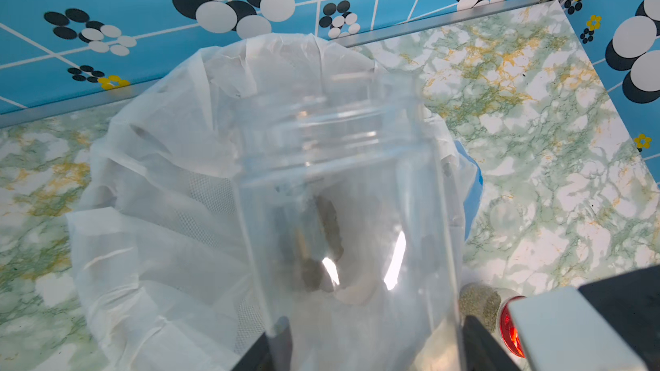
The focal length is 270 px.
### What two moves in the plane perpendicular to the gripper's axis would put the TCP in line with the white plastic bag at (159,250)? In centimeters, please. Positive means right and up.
(-13.0, -2.4)

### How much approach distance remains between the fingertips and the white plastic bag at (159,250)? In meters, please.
0.068

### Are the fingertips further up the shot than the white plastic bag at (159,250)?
no

